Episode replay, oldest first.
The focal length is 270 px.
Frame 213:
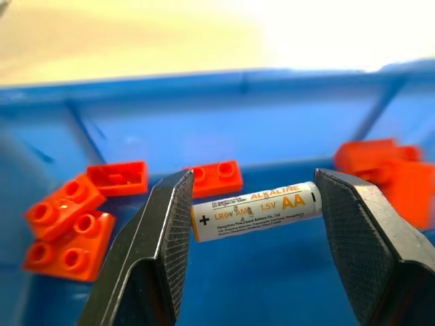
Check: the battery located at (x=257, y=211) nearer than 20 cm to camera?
Yes.
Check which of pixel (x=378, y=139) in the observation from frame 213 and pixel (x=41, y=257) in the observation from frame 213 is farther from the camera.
Pixel (x=378, y=139) in the observation from frame 213.
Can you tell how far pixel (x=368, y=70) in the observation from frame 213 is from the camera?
11.6 cm.
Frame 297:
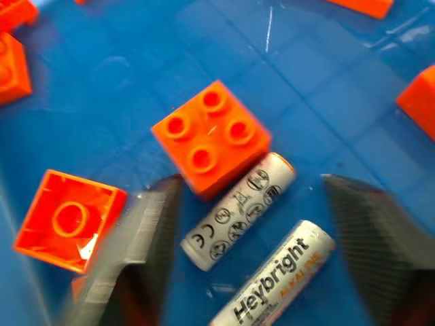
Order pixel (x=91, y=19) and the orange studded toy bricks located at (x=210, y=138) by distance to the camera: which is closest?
The orange studded toy bricks located at (x=210, y=138).
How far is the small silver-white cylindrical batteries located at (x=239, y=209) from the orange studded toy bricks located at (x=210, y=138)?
2.8 cm.
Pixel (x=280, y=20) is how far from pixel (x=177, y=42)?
5.5 cm.
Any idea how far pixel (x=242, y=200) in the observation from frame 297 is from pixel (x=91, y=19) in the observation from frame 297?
13.8 cm.
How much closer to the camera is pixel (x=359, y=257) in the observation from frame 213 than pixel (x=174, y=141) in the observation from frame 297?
3.1 cm.
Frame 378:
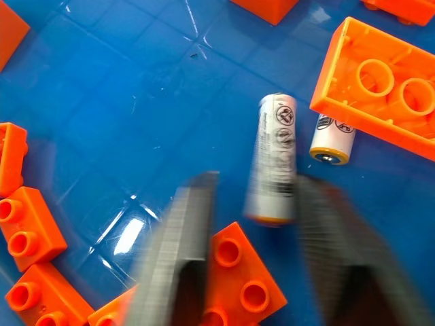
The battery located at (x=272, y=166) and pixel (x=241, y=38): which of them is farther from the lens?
Pixel (x=241, y=38).
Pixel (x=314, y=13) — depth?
14.0 cm.
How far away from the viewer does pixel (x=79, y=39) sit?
15.9 cm.
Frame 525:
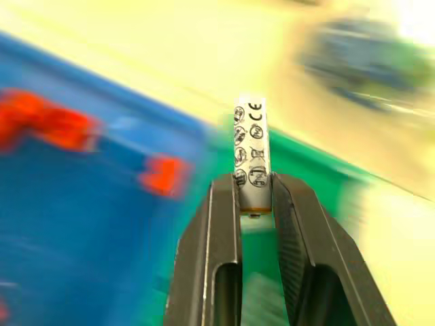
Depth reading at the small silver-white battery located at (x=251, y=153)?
10.0 cm.
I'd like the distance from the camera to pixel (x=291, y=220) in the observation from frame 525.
6.7 cm.
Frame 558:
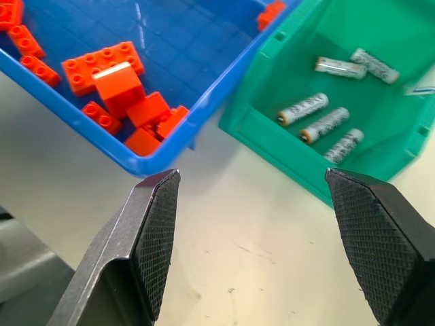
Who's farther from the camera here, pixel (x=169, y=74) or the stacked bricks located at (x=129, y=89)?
Pixel (x=169, y=74).
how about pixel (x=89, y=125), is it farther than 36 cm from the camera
No.
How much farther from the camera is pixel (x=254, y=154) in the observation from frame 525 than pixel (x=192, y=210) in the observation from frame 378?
2.9 cm.
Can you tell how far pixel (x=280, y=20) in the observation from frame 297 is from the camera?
13.7 cm.
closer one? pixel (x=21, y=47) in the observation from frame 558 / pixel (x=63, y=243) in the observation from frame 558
Pixel (x=63, y=243) in the observation from frame 558.
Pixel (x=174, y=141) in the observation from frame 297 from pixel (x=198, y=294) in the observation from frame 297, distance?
6.0 cm.
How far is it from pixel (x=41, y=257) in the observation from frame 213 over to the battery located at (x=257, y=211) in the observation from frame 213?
10.1 cm.
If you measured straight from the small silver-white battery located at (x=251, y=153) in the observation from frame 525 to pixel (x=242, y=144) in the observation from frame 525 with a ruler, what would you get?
0.5 cm.
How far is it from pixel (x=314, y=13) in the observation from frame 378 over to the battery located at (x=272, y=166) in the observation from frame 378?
9.4 cm.
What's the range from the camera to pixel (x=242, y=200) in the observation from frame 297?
9.9 cm.
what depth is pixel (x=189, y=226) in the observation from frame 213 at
9.4 cm.
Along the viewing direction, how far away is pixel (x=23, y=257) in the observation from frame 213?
12.3 cm.
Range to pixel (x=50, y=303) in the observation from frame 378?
10.4 cm.
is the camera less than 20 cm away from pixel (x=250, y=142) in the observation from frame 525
Yes.
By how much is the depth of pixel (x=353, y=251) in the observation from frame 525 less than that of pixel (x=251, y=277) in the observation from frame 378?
3.2 cm.
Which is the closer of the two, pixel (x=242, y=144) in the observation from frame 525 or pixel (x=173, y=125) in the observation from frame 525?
Pixel (x=242, y=144) in the observation from frame 525.
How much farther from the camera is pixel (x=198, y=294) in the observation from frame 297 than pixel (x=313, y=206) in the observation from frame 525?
3.3 cm.
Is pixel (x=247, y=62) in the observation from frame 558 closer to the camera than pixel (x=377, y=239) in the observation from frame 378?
No.
